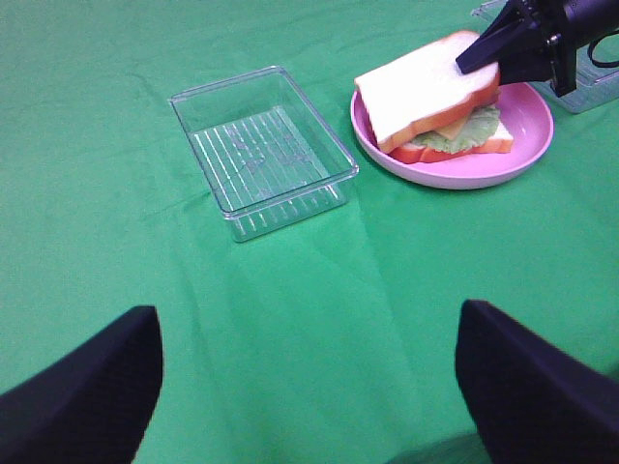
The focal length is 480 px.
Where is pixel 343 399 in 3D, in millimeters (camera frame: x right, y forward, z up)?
(26, 351, -138)

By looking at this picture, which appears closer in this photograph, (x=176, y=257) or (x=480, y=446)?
(x=480, y=446)

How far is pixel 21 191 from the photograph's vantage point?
493 mm

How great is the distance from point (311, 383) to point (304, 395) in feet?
0.035

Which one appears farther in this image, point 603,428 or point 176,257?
point 176,257

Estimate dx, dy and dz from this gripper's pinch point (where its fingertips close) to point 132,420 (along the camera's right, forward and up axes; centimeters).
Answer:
(-3.7, -1.9, -1.3)

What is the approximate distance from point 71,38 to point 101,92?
0.492 feet

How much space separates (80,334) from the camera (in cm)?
38.8

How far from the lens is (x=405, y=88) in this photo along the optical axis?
1.621 feet

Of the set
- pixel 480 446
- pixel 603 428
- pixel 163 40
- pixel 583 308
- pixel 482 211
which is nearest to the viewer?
pixel 603 428

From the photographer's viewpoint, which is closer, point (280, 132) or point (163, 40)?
point (280, 132)

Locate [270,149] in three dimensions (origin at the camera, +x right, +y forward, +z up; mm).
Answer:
(-41, 527, 68)

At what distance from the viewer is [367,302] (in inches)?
15.83

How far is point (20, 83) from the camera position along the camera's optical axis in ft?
2.018

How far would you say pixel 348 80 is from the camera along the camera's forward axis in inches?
23.91

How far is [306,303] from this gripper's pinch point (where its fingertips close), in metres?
0.285

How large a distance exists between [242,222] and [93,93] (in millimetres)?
312

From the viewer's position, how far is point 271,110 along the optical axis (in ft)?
1.873

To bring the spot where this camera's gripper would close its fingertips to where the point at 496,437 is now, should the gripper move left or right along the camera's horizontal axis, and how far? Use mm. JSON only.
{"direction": "right", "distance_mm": 40}

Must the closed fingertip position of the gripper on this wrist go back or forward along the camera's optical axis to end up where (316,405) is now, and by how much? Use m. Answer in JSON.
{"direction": "forward", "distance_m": 0.228}

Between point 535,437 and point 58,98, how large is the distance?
0.641 metres

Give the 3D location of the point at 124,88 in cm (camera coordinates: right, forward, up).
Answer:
(-23.1, 60.5, 15.4)

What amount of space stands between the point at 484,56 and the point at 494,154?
0.357 feet

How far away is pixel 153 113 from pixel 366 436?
0.426 m

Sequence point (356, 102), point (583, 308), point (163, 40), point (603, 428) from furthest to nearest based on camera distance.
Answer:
point (163, 40) > point (356, 102) > point (583, 308) > point (603, 428)

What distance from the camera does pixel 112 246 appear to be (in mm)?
445

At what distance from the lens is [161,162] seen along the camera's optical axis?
516 millimetres
